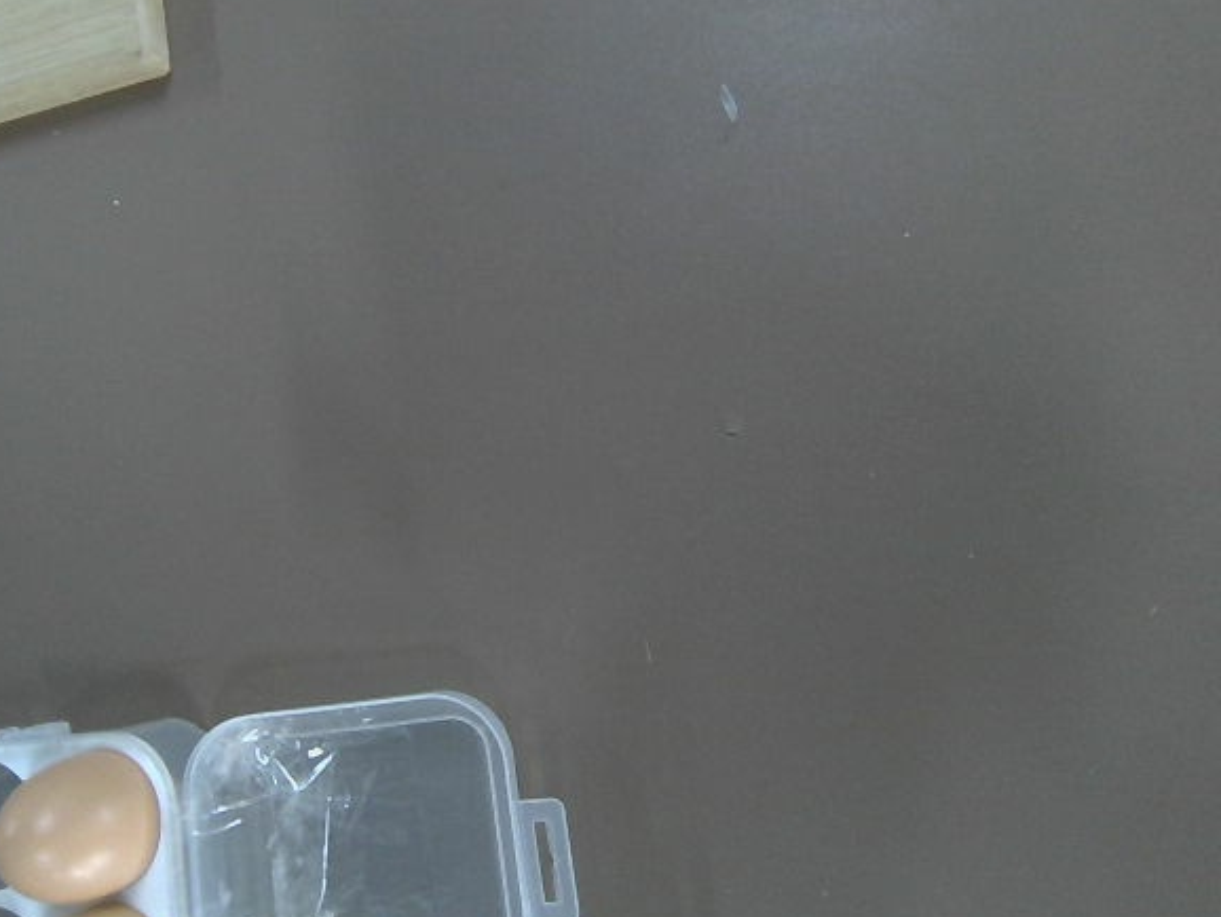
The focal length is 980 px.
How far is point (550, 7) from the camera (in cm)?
33.0
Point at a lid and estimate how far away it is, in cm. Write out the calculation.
Position in the image: (355, 825)
Opposite edges: (184, 819), (565, 819)
Size in the image = 565 - 184 = 381 px
True size: about 11.7 cm
Depth = focal length * true size / size in the image = 980 * 11.7 / 381 = 30.1 cm
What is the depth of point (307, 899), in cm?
31.4
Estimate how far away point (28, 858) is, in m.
0.275
